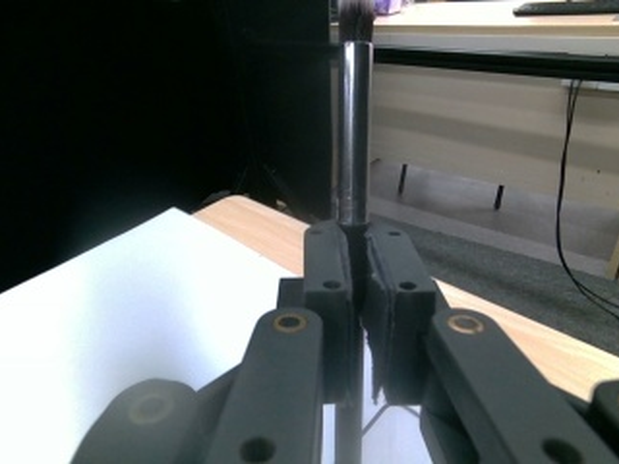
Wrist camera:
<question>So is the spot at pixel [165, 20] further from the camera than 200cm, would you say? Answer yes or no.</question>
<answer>no</answer>
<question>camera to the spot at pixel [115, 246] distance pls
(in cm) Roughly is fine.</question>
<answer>approximately 53cm</answer>
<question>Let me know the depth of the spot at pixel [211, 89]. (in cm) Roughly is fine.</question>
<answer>approximately 132cm</answer>
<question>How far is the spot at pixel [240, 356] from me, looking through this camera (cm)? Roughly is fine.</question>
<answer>approximately 36cm</answer>
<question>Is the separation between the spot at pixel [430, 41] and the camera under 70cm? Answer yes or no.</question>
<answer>no</answer>
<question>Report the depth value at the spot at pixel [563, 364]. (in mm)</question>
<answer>approximately 340mm</answer>
